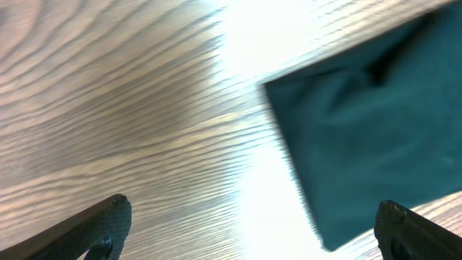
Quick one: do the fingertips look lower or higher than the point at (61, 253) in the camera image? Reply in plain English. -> In the camera image, the fingertips appear higher than the point at (61, 253).
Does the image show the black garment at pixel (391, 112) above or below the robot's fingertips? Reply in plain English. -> The black garment at pixel (391, 112) appears above the robot's fingertips in the image.
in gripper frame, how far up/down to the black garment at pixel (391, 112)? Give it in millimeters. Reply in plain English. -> For the arm to point straight at the black garment at pixel (391, 112), its up/down shift in the gripper frame is 29 millimeters down.
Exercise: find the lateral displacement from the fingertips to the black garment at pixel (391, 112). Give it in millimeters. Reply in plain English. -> The side offset from the fingertips to the black garment at pixel (391, 112) works out to 130 millimeters to the right.
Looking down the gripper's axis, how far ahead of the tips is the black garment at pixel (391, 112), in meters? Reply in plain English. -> For the fingertips to be even with the black garment at pixel (391, 112), the arm must advance 0.149 meters.
